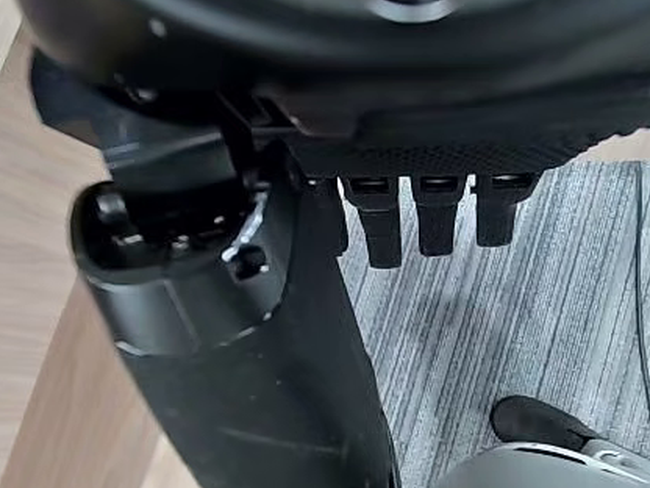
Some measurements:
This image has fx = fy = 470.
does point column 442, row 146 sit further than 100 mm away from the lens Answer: nope
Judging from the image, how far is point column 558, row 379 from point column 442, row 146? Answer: 49.4 cm
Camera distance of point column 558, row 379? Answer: 46.5 cm
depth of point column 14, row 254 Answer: 54.9 cm
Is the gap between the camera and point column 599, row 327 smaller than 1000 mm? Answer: yep
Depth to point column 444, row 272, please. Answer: 54.1 cm
